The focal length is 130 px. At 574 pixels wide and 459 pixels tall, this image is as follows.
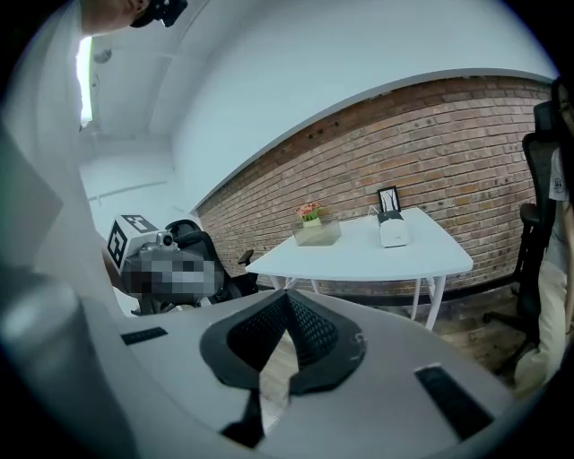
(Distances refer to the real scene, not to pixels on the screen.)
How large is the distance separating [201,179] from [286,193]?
4.044 ft

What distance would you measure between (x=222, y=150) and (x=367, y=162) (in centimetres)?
124.6

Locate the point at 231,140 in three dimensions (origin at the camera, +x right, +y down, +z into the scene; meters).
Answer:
(-0.490, -0.765, 1.051)

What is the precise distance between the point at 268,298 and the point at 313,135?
100.4 cm

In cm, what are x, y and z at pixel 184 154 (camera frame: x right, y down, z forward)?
(-159.9, -111.0, 168.1)

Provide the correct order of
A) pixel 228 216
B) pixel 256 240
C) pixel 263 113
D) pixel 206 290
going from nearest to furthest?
pixel 206 290 < pixel 263 113 < pixel 256 240 < pixel 228 216

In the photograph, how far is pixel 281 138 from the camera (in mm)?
853

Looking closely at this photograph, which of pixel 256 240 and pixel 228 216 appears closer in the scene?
pixel 256 240

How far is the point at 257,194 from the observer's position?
1.256 m

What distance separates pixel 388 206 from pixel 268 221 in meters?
0.974

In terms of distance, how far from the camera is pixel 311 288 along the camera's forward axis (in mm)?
1287

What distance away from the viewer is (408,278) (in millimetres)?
235

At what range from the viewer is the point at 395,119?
1.713 feet

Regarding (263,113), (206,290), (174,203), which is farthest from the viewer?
(174,203)

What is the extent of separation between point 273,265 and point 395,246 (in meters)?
0.456

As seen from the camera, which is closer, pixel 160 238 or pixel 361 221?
pixel 160 238

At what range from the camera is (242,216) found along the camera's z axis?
58.09 inches

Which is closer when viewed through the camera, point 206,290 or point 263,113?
point 206,290

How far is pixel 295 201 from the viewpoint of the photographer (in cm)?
105.1

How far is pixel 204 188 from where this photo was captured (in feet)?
5.004

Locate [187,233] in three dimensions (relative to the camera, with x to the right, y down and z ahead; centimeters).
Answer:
(-57.9, 4.7, 69.3)

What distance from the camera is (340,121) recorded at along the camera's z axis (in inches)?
27.32

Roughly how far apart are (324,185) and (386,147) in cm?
45.2
